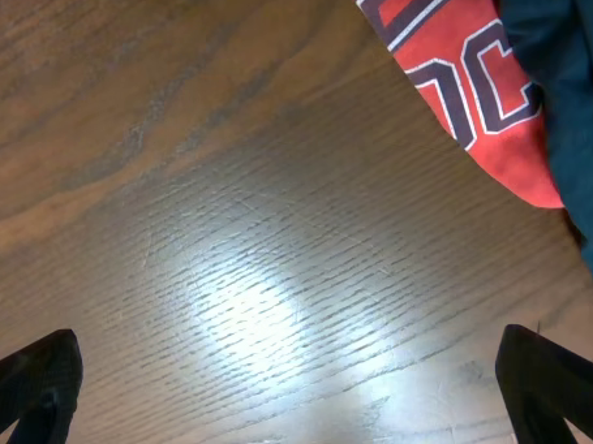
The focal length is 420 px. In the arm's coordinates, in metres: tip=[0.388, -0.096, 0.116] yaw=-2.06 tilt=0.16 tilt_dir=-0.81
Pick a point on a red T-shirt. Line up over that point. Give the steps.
Red T-shirt: pixel (429, 12)
Going straight down, the gripper lands at: (274, 207)
Gap right in the picture ≈ 0.066 m
Gap up in the picture ≈ 0.091 m
Picture right, in the arm's axes = (cos(yaw), sin(yaw)) = (cos(-2.06), sin(-2.06)) = (-0.470, -0.883)
Picture up, in the arm's axes = (-sin(yaw), cos(yaw)) = (0.883, -0.470)
Move = gap right × picture right + gap up × picture up = 0.066 × (-0.470, -0.883) + 0.091 × (0.883, -0.470) = (0.049, -0.101) m
Goal = tip + move = (0.388, -0.096) + (0.049, -0.101) = (0.437, -0.197) m
Length of the move = √(0.049² + (-0.101)²) = 0.112 m
Already lined up (within 0.02 m)? 0.112 ≥ 0.02, so no
